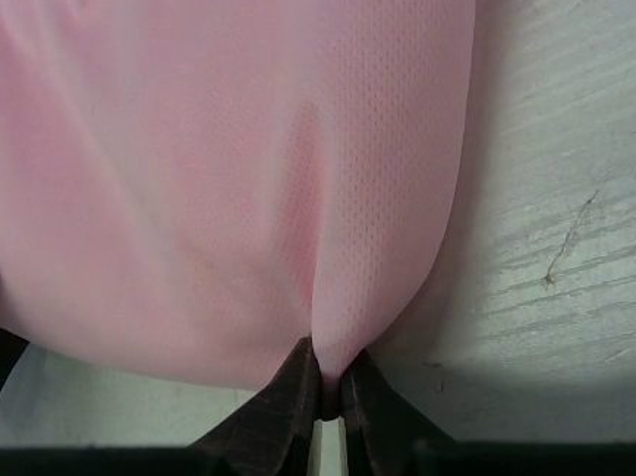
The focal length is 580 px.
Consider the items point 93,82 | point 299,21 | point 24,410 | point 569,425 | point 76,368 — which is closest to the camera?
point 569,425

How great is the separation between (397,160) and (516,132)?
2.7cm

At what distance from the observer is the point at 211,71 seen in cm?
16.3

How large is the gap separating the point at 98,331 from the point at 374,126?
123 mm

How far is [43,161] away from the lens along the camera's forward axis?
8.52 inches

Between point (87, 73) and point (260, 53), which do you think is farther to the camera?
point (87, 73)

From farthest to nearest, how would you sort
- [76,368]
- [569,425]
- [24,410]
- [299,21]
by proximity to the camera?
[24,410] > [76,368] > [299,21] > [569,425]

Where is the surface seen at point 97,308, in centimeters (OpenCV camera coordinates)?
(-7.3, 2.3, 19.2)

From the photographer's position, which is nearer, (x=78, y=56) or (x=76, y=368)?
(x=78, y=56)

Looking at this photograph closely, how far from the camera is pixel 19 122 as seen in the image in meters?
0.228

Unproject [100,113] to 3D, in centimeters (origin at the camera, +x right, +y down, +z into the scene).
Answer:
(-7.2, -4.1, 19.5)

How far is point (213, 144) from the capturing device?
0.159m

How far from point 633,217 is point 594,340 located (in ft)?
0.082

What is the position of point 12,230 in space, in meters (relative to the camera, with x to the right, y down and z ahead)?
(-0.115, -0.003, 0.220)

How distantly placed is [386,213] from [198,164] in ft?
0.208

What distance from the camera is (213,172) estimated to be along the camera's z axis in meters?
0.158

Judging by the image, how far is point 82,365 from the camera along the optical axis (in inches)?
9.25

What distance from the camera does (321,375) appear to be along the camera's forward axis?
12.5cm

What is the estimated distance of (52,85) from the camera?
0.218 meters

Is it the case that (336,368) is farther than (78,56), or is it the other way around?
(78,56)

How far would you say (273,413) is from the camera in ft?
0.301

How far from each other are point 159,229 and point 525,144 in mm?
105

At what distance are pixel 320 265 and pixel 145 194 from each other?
0.075 meters
